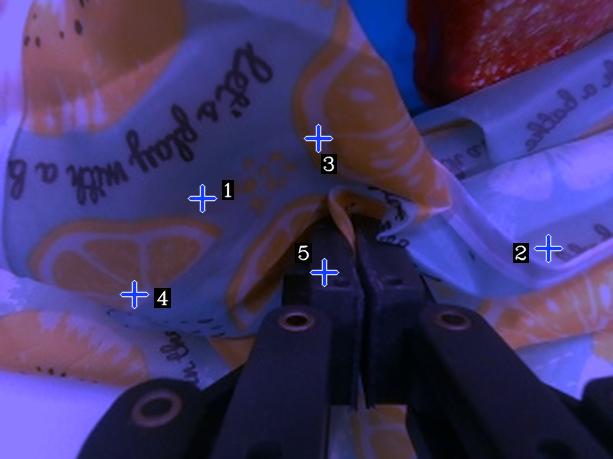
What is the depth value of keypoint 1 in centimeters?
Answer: 8.3 cm.
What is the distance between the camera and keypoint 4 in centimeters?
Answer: 9.3 cm.
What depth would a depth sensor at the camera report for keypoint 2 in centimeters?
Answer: 11.1 cm.
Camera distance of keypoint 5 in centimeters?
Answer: 8.1 cm.
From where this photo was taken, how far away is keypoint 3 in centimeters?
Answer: 8.1 cm.
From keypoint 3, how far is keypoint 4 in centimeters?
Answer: 5.2 cm.
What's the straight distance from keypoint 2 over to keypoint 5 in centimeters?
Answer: 6.6 cm.
